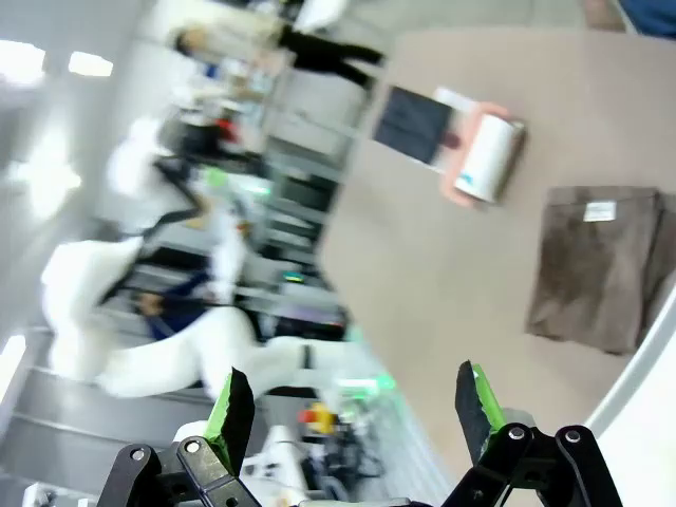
- does the spot at pixel [243, 303] sit further than 1 m away from the lens
1) Yes
2) No
- 1)
- If I'm looking through this camera, how far away is the spot at pixel [35, 317]?
1) 3.01 m
2) 4.78 m
- 1)
- Report the depth value at the spot at pixel [456, 337].
1) 0.24 m
2) 0.50 m
3) 1.01 m
- 2)
- What's the as-the-crow-flies distance from the spot at pixel [35, 317] to the spot at pixel [456, 337]?
1) 1.98 m
2) 4.09 m
- 2)
- Which one's nearer, the spot at pixel [315, 170] or the spot at pixel [636, 381]?
1) the spot at pixel [315, 170]
2) the spot at pixel [636, 381]
- 2)
